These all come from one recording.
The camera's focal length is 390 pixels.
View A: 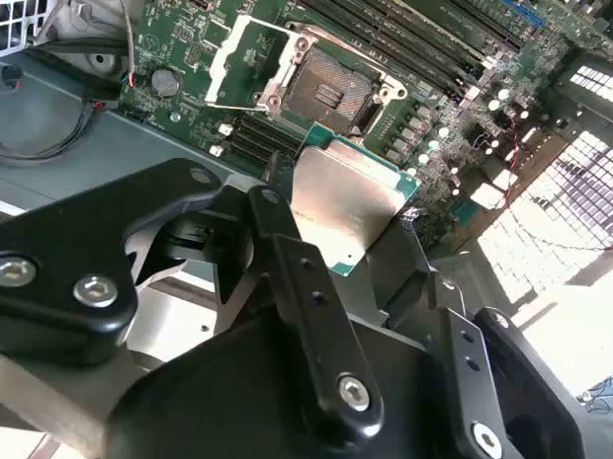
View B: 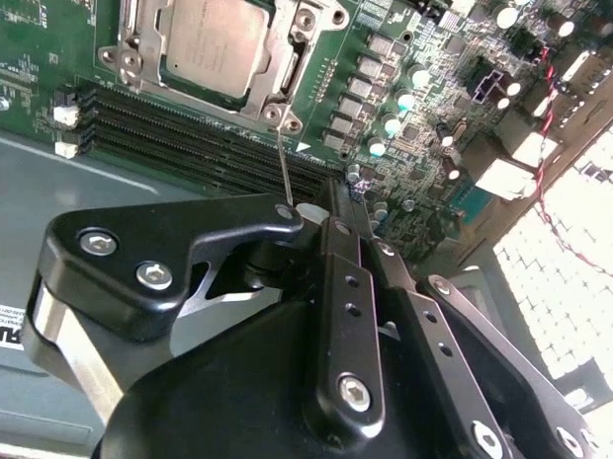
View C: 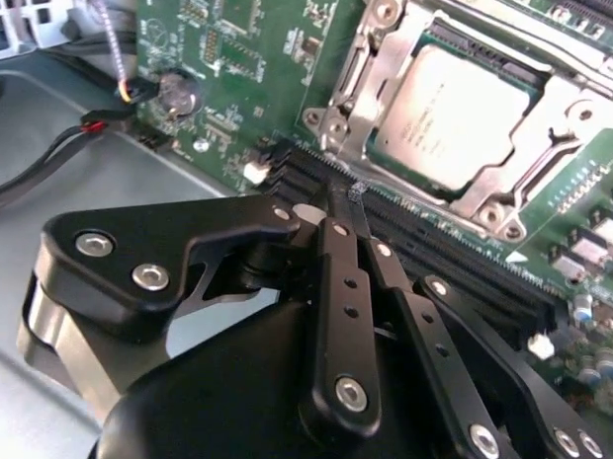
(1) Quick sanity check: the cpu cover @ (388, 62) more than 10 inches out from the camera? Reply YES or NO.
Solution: NO
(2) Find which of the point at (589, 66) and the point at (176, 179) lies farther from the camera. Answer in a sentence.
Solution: Comparing the point at (176, 179) and the point at (589, 66), the more distant object is the point at (176, 179).
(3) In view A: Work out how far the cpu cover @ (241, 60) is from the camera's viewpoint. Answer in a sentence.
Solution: The distance from the camera to the cpu cover @ (241, 60) is 11.3 inches.
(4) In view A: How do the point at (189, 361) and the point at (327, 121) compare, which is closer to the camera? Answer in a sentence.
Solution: Of the point at (189, 361) and the point at (327, 121), the lower depth value goes to the point at (189, 361).
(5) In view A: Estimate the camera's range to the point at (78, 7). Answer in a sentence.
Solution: The estimated depth of the point at (78, 7) from the camera is 11.0 inches.
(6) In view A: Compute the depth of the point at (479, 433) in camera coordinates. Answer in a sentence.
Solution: The distance between the camera and the point at (479, 433) comes out to 2.6 inches.
